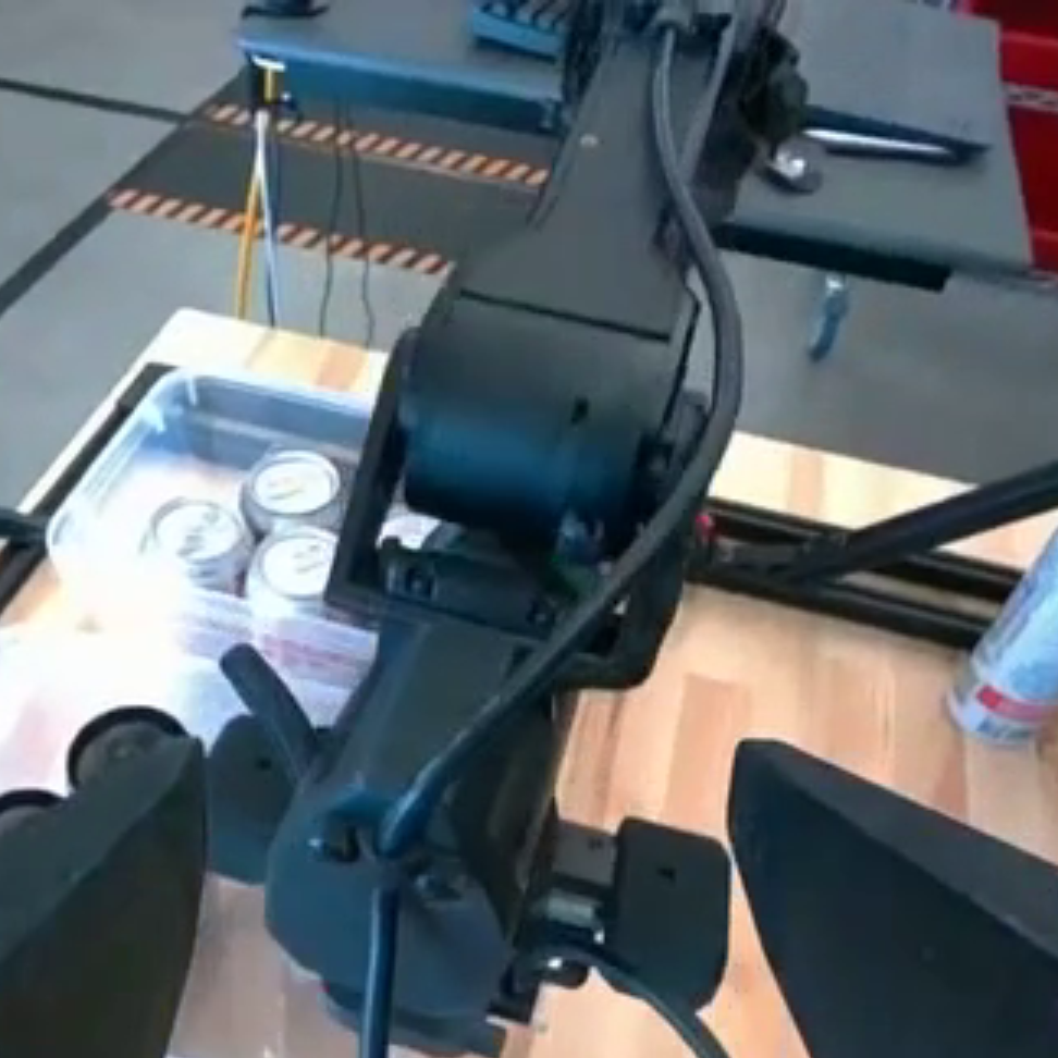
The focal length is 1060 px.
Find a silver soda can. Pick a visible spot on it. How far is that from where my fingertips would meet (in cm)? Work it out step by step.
Where the fingertips would meet: pixel (476, 783), depth ≈ 11.0 cm
Silver soda can: pixel (197, 540), depth ≈ 60.0 cm
Forward = object depth - fingertip depth = 60.0 - 11.0 = 49.0 cm
Right of the fingertips ≈ -11.3 cm
Down from the fingertips ≈ -5.2 cm
Straight-line distance = sqrt(forward^2 + right^2 + down^2) = sqrt(49.0^2 + (-11.3)^2 + (-5.2)^2) = 50.6 cm
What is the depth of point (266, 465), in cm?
64.1
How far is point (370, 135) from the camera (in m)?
3.056
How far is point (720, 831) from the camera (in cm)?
62.0
